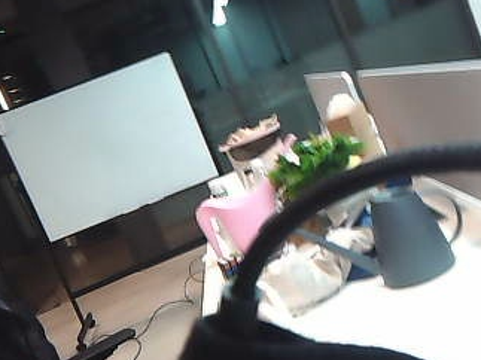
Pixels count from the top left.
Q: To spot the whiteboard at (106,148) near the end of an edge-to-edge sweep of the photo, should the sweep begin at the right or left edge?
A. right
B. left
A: A
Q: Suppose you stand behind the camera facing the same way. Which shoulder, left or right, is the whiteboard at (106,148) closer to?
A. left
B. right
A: A
